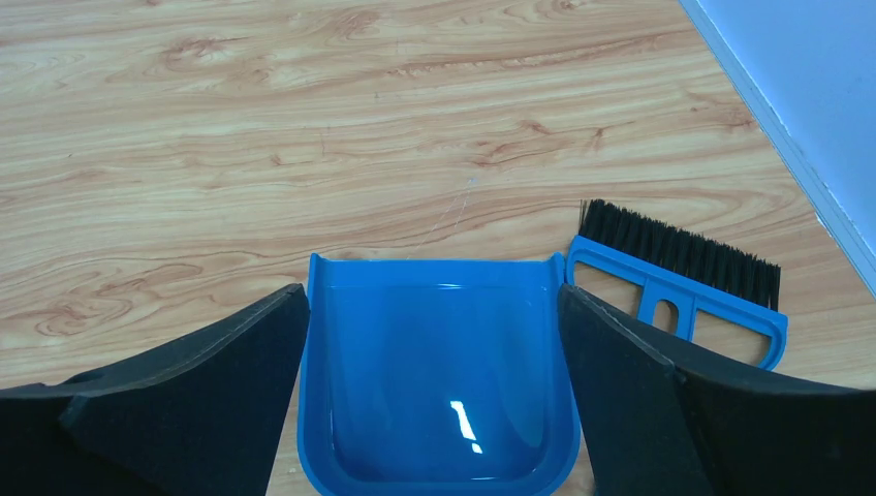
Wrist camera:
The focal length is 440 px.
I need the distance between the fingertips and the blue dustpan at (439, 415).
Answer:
77 mm
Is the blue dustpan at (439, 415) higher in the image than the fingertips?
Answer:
no
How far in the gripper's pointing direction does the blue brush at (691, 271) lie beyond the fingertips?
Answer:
53 mm
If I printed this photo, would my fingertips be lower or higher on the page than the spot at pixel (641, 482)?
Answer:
higher
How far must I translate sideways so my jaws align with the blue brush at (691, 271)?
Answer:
138 mm to the right
